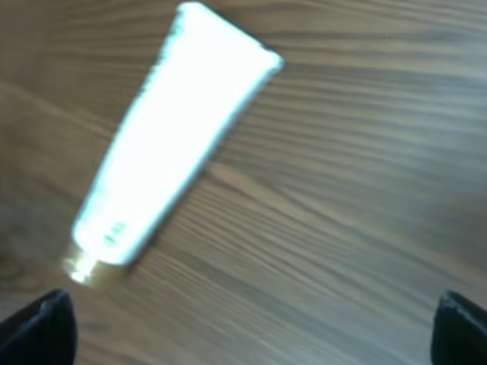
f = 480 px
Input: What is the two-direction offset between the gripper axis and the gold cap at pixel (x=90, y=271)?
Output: 126 mm to the left, then 173 mm down
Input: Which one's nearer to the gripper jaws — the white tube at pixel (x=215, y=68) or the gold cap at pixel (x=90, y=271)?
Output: The white tube
